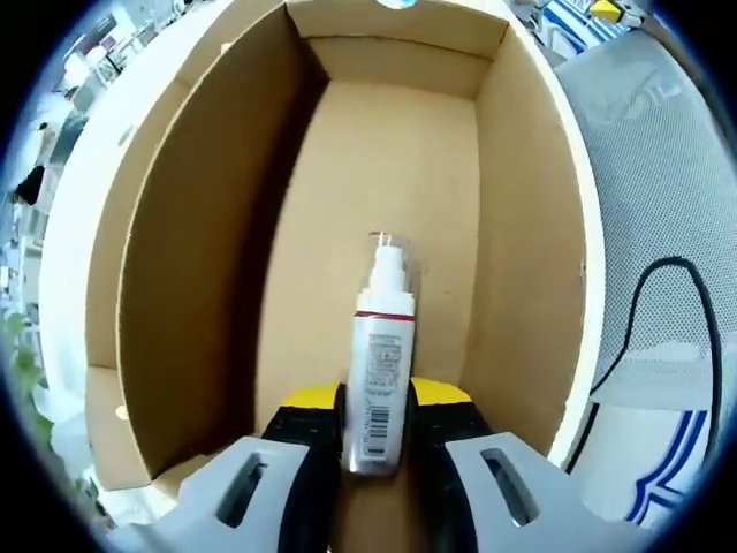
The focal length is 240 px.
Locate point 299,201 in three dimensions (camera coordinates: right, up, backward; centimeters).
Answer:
(-4.9, 4.7, -14.5)

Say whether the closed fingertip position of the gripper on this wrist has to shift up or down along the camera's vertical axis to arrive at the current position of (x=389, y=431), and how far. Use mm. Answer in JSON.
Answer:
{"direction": "down", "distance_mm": 18}

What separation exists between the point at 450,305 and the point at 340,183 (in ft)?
0.338

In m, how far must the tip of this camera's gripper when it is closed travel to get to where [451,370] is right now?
0.050

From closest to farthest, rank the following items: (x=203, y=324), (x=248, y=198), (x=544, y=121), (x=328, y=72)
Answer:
(x=544, y=121) < (x=203, y=324) < (x=248, y=198) < (x=328, y=72)

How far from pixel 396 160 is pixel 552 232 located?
0.366 ft

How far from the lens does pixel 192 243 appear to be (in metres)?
0.088

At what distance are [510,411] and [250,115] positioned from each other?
7.72 inches

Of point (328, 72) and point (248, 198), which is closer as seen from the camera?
point (248, 198)

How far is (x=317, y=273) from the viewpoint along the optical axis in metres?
0.141

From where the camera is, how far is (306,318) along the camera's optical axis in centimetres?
13.8

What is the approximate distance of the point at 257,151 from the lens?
12.3 cm

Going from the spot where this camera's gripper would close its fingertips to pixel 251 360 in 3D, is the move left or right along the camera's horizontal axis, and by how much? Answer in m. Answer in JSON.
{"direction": "left", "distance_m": 0.077}

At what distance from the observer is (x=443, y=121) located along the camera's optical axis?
156 millimetres

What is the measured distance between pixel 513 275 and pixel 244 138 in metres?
0.157

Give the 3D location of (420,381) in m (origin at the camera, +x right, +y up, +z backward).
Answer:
(0.020, -0.049, -0.103)

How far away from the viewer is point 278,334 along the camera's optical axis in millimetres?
136

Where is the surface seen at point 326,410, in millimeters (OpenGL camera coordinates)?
(-19, -51, -79)

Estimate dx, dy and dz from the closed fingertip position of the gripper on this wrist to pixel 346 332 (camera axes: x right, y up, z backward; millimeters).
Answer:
(-16, 17, -13)

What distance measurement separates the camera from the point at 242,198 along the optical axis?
0.121m

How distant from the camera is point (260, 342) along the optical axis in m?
0.135

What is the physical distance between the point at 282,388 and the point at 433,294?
0.111m

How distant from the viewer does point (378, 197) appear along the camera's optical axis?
14.7cm

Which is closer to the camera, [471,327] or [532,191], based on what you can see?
[532,191]

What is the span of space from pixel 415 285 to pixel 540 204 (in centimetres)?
8.4

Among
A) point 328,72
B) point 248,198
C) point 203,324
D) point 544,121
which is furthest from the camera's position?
point 328,72

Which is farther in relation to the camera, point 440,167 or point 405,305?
point 440,167
